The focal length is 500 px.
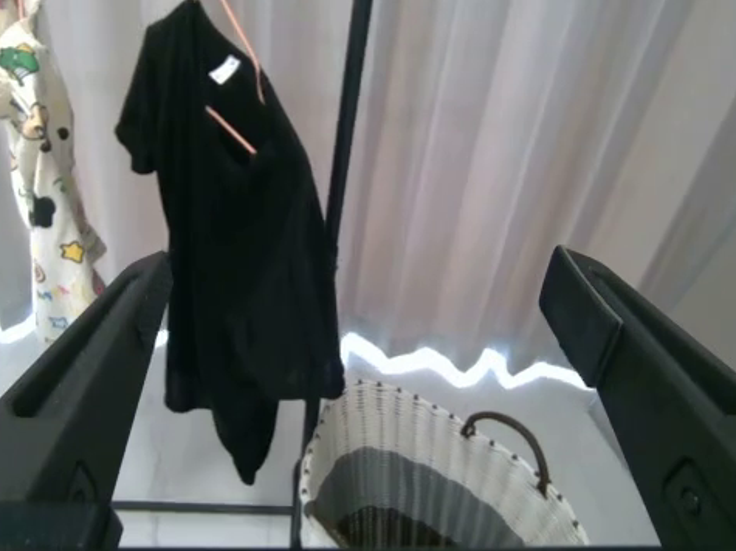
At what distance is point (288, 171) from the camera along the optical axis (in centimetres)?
50.3

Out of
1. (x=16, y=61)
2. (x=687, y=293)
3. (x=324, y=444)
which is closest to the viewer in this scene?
(x=16, y=61)

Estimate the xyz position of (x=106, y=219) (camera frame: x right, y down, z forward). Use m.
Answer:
(-0.627, -0.135, 1.142)

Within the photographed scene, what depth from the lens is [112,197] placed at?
1102 mm

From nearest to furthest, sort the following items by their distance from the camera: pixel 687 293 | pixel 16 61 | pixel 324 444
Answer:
pixel 16 61, pixel 324 444, pixel 687 293

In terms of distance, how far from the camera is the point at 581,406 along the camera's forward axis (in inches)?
61.22

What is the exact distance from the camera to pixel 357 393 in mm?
926

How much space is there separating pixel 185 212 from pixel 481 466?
63.3 cm

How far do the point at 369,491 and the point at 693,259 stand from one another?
1005 mm

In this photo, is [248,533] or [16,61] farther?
[248,533]

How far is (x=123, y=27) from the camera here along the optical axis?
0.879 metres

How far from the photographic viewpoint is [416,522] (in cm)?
103.7

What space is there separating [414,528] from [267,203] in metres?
0.811

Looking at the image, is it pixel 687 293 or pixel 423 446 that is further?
pixel 687 293

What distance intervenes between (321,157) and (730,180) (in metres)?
0.948

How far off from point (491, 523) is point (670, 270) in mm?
864

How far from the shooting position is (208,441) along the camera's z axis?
121.9cm

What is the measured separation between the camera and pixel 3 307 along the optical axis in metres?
1.296

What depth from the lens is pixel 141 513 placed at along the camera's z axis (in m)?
1.051

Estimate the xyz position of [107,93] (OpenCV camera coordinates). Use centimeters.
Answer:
(-52.1, -36.5, 95.3)

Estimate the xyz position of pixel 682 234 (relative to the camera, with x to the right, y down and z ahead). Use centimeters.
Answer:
(77.4, -10.1, 130.7)

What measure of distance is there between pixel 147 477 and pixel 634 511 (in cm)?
120.7
